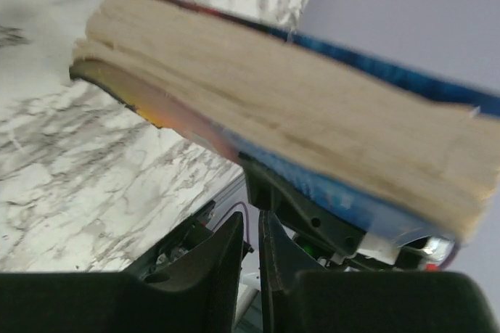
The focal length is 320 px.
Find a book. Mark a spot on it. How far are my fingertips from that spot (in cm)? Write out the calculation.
Where the fingertips would meet: pixel (250, 217), depth ≈ 14.9 cm
Book: pixel (369, 132), depth ≈ 12.4 cm
Ahead = object depth − fingertip depth = 12.4 − 14.9 = -2.5 cm
Right of the fingertips ≈ 4.8 cm
Down from the fingertips ≈ -3.6 cm
Total distance = √(ahead² + right² + down²) = √((-2.5)² + 4.8² + (-3.6)²) = 6.5 cm
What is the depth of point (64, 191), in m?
0.308
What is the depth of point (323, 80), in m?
0.134
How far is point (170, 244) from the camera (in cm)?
62.2
